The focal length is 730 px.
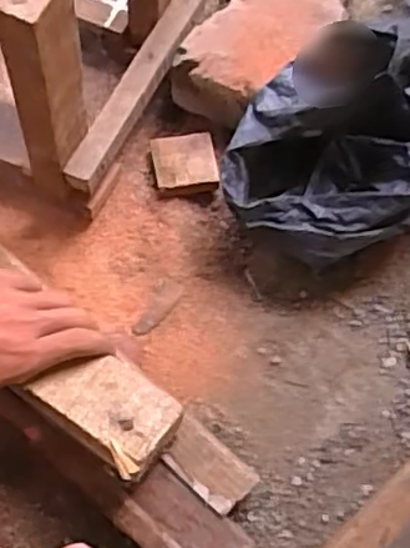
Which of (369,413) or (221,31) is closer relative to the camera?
(369,413)

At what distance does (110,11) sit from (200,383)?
38.3 cm

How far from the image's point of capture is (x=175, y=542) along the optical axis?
1.765 ft

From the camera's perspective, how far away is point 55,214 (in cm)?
69.3

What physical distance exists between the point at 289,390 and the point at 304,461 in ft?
0.204

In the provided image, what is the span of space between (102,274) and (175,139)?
15.1 centimetres

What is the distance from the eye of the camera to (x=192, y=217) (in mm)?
710

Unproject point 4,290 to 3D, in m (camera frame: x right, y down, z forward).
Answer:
(-0.137, 0.011, 0.486)

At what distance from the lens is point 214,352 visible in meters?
0.652

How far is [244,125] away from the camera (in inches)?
24.95

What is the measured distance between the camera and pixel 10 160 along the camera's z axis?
2.169 feet

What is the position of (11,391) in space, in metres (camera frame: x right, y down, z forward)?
(-0.136, 0.083, 0.497)

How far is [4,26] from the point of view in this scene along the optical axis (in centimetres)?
49.0

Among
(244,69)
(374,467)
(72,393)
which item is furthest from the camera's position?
(244,69)

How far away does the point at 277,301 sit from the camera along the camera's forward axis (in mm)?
679

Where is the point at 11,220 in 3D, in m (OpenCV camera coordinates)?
(-0.186, -0.051, 0.687)

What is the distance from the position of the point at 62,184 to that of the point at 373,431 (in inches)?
13.59

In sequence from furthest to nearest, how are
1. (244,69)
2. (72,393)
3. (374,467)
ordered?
(244,69) → (374,467) → (72,393)

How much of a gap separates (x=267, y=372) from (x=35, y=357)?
0.807 feet

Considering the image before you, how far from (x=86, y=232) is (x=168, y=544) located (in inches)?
11.80

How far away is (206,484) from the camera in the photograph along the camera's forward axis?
0.543m

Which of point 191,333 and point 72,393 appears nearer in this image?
point 72,393

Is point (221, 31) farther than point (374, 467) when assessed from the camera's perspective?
Yes
